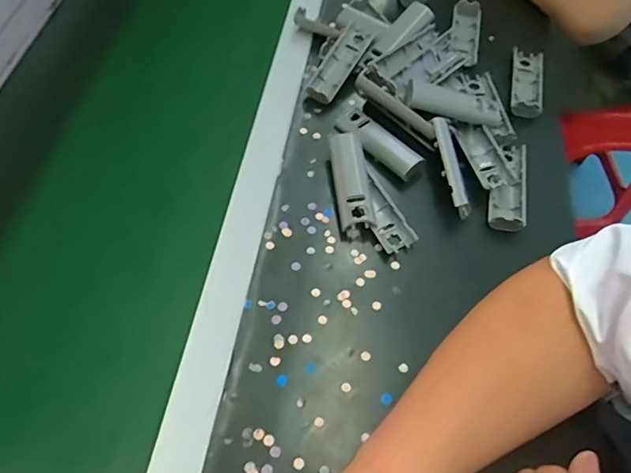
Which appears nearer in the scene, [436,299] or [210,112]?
[436,299]

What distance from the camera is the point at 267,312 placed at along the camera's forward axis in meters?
0.421

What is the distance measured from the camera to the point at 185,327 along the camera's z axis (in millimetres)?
415

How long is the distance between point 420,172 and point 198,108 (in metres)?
0.304

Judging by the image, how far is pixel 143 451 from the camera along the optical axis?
1.275 feet

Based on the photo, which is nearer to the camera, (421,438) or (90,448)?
(421,438)

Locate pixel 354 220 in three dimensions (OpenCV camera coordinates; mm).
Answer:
(36, -15, 452)

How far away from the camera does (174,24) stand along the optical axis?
1.991 feet

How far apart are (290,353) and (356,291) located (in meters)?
0.081

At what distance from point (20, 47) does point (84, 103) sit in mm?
96

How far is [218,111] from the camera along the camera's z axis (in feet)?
2.016

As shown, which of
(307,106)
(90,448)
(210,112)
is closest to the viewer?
(90,448)

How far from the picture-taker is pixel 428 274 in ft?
1.488

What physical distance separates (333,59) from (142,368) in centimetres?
38.7

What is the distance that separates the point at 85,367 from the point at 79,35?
0.459m

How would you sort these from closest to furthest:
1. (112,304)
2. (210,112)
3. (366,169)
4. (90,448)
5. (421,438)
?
(421,438)
(90,448)
(112,304)
(366,169)
(210,112)

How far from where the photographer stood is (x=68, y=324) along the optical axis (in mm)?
416

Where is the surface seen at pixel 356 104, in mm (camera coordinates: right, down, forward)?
(48, -152, 563)

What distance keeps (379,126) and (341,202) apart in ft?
0.367

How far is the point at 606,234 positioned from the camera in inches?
13.46

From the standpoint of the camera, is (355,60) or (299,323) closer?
(299,323)

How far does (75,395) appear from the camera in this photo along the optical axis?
1.302 ft

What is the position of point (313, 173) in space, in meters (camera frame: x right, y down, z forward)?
(-0.002, -0.065, 0.500)
